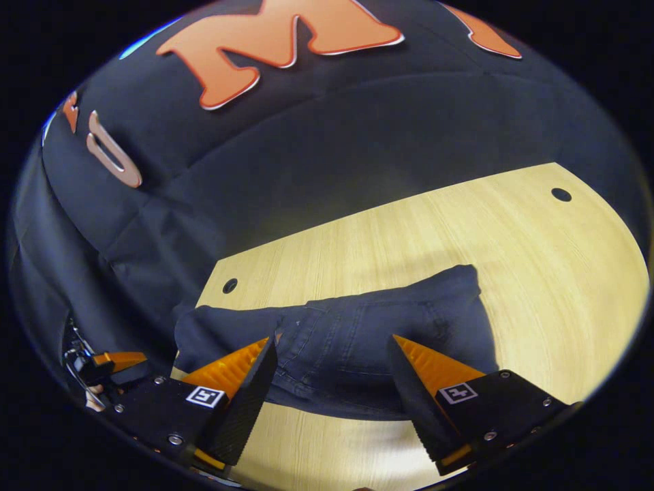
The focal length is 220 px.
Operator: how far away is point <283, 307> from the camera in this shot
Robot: I'd estimate 14.4 inches.
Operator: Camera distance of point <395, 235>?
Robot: 15.6 inches.
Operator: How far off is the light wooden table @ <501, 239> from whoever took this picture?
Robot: Maybe 10.8 inches.
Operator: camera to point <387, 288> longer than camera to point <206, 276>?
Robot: no
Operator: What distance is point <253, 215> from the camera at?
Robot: Roughly 18.7 inches from the viewpoint.
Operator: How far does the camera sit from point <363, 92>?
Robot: Roughly 10.3 inches.
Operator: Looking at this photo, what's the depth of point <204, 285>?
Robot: The depth is 23.8 inches.
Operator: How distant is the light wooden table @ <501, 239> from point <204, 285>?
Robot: roughly 30.3 inches
